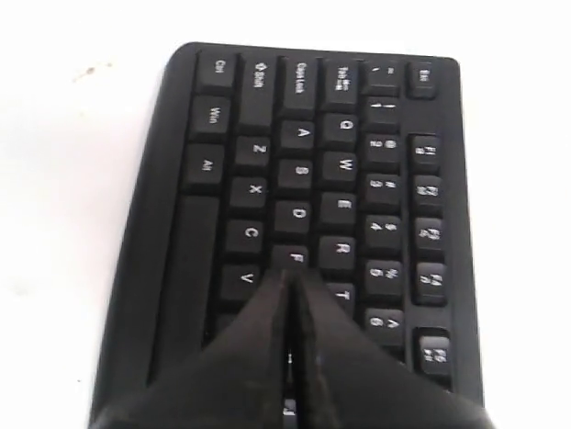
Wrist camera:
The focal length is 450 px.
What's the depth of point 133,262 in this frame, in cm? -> 18.4
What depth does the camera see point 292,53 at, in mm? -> 214
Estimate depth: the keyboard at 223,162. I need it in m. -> 0.193
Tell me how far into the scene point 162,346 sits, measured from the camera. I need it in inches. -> 6.8
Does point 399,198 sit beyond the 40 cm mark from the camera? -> No
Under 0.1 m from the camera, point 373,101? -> No
